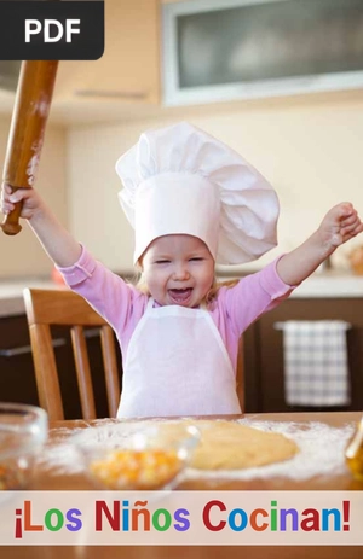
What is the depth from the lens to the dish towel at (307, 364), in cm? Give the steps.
Edge pixels: (312, 320), (312, 407)
True size across the view ≈ 20.1 cm
Size in pixels = 407 - 320 = 87 px
Focal length ≈ 750 px
Depth = focal length * true size / size in pixels = 750 * 20.1 / 87 = 173.3 cm
